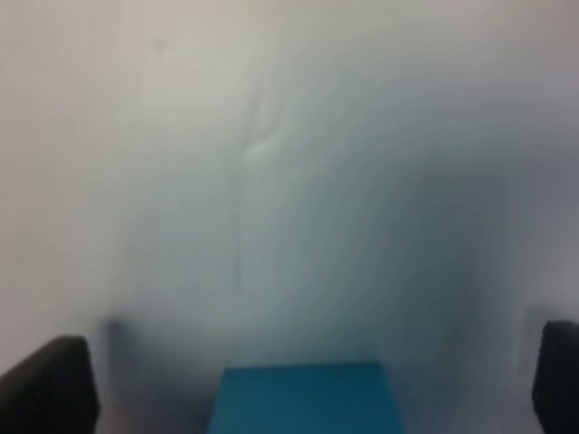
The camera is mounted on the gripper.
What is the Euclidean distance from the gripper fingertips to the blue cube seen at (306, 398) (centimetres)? 1.0 centimetres
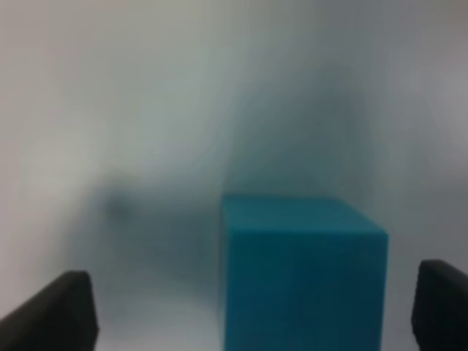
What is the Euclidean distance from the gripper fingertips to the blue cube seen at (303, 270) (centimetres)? 1.8 centimetres
